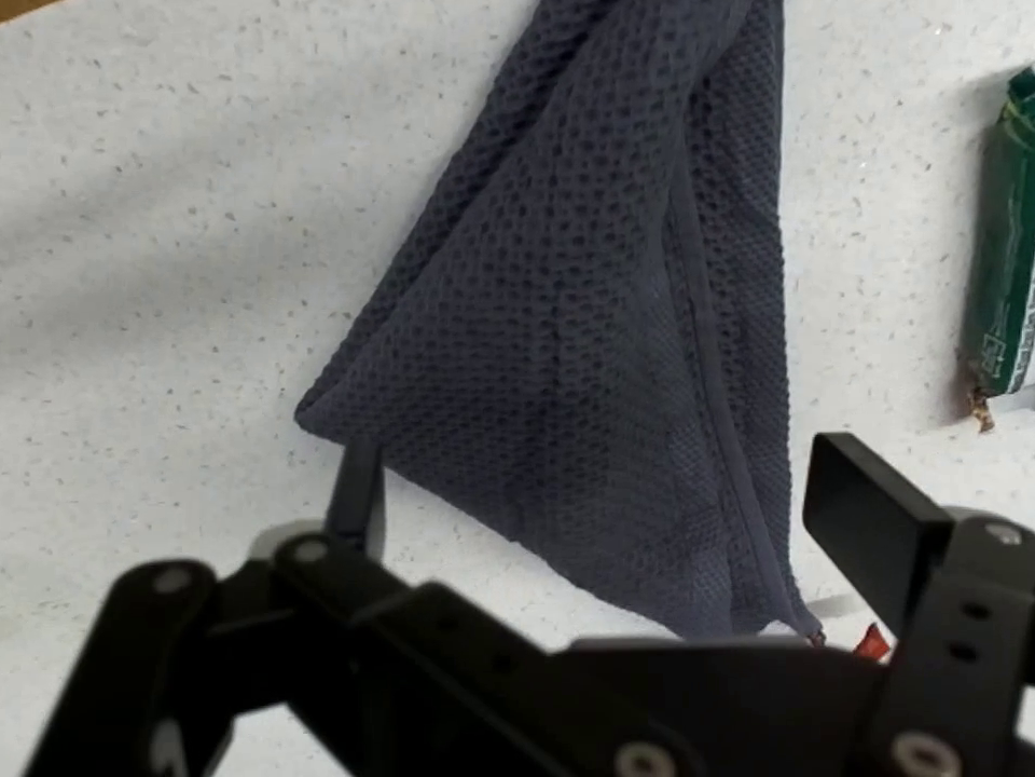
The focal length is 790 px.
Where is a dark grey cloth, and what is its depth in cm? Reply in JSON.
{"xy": [557, 365], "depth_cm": 25.5}
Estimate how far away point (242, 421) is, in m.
0.302
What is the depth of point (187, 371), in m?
0.291
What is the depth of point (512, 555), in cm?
33.7
